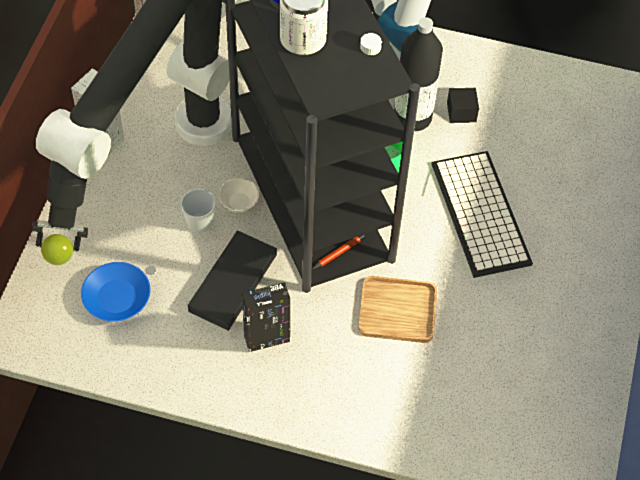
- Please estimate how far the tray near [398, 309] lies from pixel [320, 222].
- Straight line: 25 cm.
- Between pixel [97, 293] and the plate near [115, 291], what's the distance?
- I'd say 4 cm.
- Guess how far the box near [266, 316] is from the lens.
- The depth is 253 cm.
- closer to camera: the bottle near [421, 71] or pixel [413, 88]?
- Pixel [413, 88] is nearer.
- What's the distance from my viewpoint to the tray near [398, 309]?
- The camera is 269 cm from the tray near [398, 309].
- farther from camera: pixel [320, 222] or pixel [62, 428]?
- Pixel [62, 428] is deeper.
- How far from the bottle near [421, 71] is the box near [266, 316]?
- That's roughly 64 cm.
